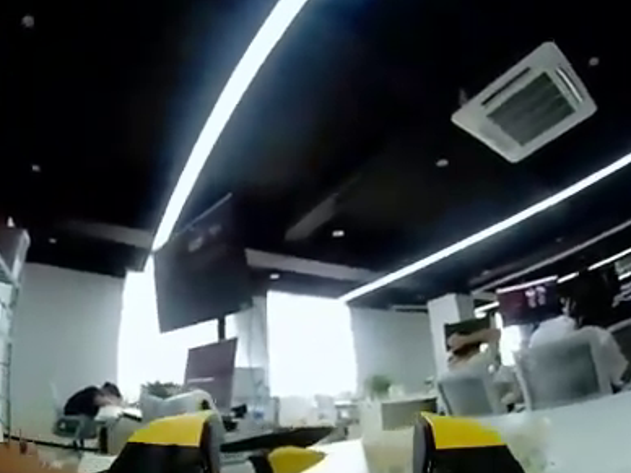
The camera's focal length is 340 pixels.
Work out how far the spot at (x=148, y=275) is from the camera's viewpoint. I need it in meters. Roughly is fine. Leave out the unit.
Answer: 4.77
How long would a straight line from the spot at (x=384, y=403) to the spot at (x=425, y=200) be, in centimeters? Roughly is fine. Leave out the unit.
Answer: 239
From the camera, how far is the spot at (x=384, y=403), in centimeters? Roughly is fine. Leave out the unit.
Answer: 359
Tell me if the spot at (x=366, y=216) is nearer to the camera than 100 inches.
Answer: Nope.
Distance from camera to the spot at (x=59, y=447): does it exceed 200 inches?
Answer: Nope.
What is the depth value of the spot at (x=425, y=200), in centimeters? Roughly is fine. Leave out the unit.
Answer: 377
